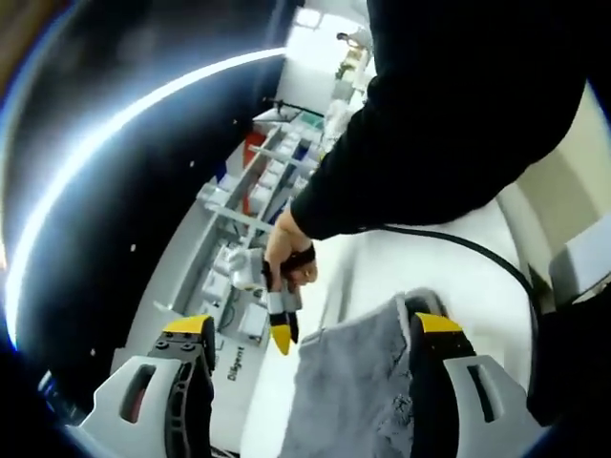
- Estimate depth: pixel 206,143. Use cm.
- 301.5 cm
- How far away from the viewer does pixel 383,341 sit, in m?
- 0.149 m
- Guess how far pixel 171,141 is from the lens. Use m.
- 2.129 m
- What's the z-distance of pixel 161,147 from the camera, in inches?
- 78.1 in
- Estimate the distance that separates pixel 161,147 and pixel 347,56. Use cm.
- 318.2 cm
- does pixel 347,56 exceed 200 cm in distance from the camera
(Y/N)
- Y
